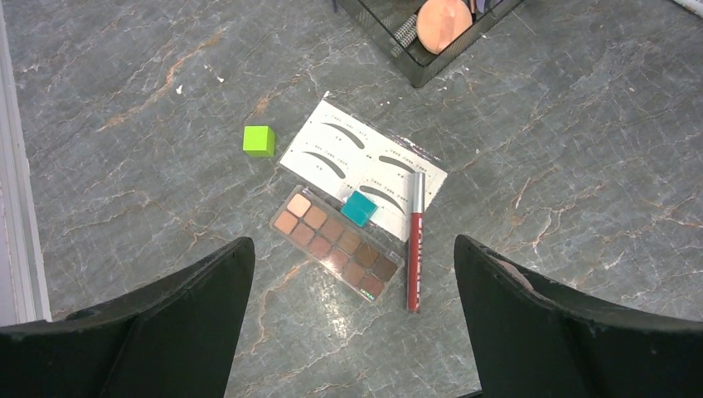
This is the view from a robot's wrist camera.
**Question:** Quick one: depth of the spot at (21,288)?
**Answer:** 37.4 cm

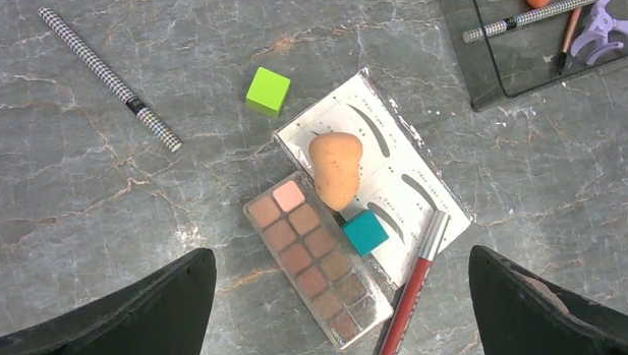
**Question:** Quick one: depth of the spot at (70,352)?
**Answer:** 7.2 cm

